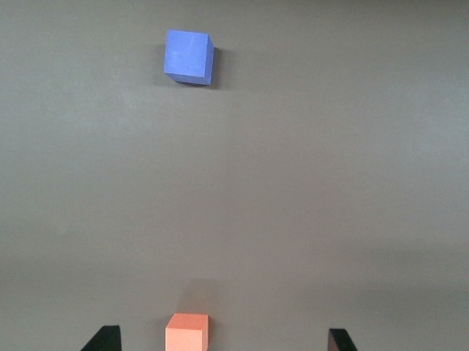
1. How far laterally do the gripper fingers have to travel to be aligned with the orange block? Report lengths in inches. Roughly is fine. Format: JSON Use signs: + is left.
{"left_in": 3}
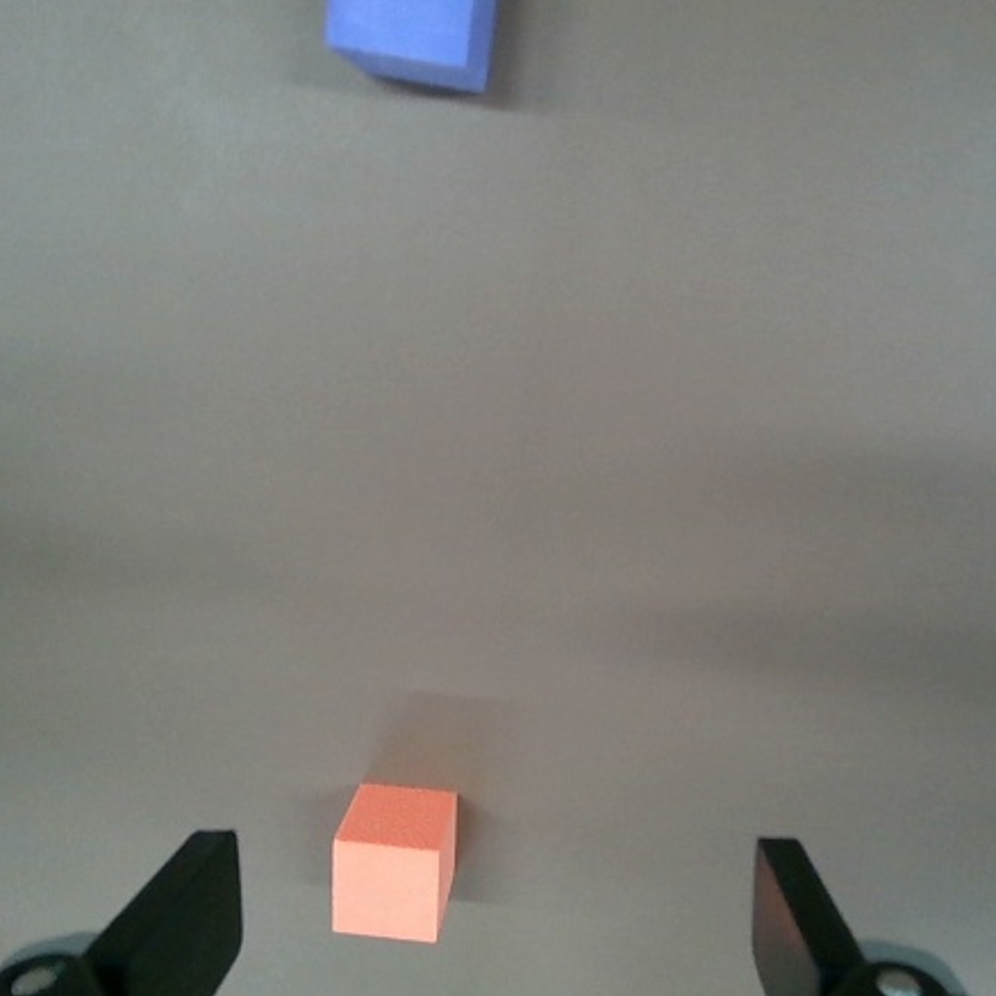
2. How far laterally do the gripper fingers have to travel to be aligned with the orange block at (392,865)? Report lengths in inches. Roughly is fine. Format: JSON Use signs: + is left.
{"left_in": 3}
